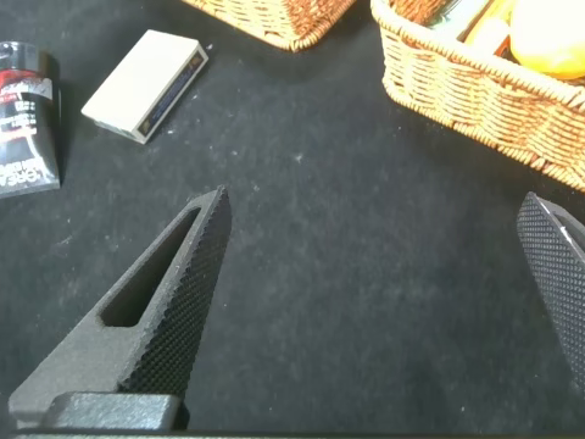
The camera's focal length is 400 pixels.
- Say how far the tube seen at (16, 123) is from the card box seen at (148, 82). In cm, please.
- About 11.1 centimetres
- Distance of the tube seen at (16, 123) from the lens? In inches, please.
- About 12.4 inches
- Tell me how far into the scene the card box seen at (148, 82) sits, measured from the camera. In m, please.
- About 0.315 metres
